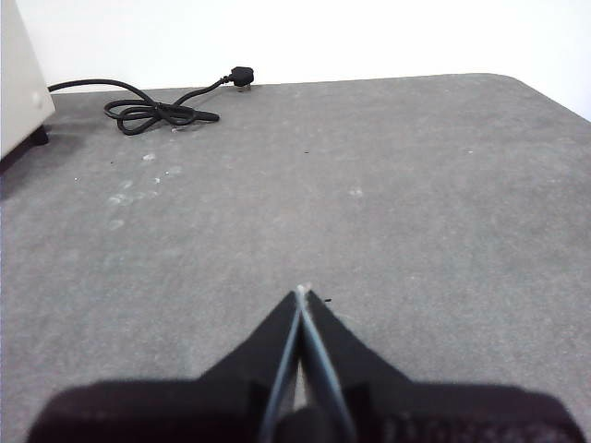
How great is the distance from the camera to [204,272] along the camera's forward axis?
0.319 m

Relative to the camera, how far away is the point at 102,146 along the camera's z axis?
0.521 m

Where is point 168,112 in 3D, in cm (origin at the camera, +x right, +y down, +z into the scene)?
(-18.2, -14.7, 56.6)

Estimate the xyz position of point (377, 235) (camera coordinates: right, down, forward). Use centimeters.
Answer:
(6.3, 1.3, 35.3)

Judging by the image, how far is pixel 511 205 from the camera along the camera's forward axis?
15.21 inches

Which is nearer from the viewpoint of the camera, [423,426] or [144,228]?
[423,426]

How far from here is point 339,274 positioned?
0.314 m

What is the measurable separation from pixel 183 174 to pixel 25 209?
5.92 inches

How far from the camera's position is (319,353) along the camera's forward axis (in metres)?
0.092

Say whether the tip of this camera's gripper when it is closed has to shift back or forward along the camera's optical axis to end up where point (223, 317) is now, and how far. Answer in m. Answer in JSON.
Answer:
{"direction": "forward", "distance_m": 0.147}

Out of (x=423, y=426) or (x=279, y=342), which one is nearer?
(x=423, y=426)

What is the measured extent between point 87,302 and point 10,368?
2.37 inches

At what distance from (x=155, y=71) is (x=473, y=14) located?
1.738 feet

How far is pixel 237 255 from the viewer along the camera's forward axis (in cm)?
33.5

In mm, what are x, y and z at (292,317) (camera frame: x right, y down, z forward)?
(-3, 25, 106)

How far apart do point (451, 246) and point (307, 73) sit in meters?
0.483

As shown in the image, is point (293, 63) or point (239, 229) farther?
point (293, 63)

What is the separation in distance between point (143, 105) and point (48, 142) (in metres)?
0.127

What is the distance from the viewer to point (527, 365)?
24.5 cm

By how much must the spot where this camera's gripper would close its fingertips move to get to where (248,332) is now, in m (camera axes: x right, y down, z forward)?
(-0.035, 0.047, 0.136)

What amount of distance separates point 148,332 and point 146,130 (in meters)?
0.368

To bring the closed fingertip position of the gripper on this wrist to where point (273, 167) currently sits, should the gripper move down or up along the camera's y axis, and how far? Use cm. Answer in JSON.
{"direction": "up", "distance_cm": 8.5}

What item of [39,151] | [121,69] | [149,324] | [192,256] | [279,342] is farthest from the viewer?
[121,69]

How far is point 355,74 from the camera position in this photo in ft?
2.383

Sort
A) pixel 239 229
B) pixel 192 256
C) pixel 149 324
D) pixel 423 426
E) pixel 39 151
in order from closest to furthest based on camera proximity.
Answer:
pixel 423 426 → pixel 149 324 → pixel 192 256 → pixel 239 229 → pixel 39 151

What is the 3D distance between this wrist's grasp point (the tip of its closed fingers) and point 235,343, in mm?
145

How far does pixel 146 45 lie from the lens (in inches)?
26.55
